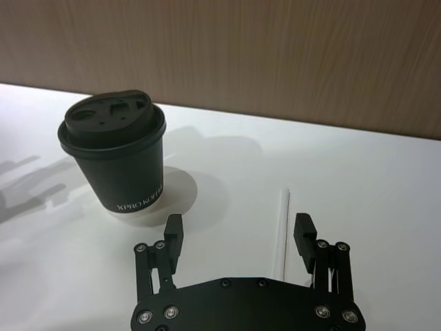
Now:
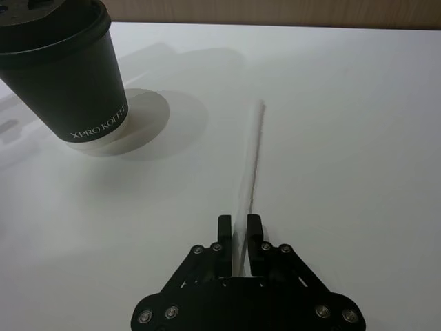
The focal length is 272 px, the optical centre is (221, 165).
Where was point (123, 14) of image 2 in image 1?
[160, 98]
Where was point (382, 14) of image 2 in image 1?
[376, 120]
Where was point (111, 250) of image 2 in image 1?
hidden
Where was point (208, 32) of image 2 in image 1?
[231, 120]
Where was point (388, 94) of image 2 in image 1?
[383, 191]
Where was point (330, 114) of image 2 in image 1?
[333, 205]
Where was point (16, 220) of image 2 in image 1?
[60, 279]
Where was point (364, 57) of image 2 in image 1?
[363, 155]
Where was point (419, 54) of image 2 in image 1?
[408, 156]
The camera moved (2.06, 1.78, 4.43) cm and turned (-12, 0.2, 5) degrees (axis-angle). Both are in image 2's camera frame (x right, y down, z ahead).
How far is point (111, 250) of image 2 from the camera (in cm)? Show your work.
In image 1: hidden, so can't triangulate
Estimated depth ≈ 17.7 cm
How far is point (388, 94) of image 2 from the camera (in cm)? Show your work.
In image 1: (383, 191)
Lens distortion: small
With the camera's turn undone = (383, 191) rotated by (12, -0.2, -5) degrees = (382, 120)
Shift in y = 120 - 94 = 26 px
Pixels from centre = 120 - 165 = -45 px
Depth = (focal length · move down - pixels from centre · move ahead) / shift = (272 · 1.78 - (-45) · 4.43) / 26 = (484.16 - (-199.35)) / 26 = 683.51 / 26 = 26.3 cm
